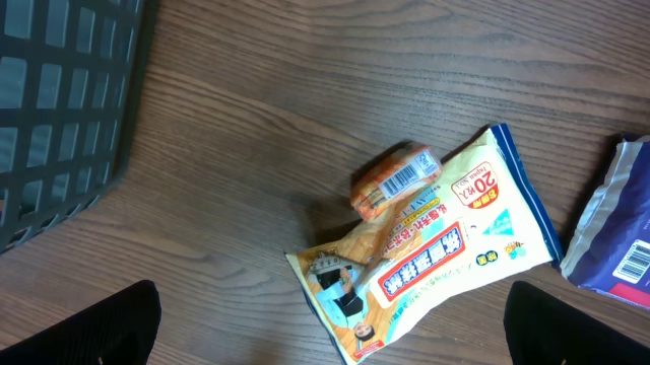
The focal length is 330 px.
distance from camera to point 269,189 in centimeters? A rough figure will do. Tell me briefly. Approximately 32 cm.
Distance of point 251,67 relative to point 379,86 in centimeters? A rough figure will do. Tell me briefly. 12 cm
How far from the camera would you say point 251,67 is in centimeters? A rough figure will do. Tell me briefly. The camera is 30 cm from point 251,67.
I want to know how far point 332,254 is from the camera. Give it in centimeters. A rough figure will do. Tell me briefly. Around 27 cm.
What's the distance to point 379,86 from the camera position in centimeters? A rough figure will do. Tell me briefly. It's about 29 cm away.
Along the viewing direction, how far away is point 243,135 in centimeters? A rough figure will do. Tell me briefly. Around 31 cm.
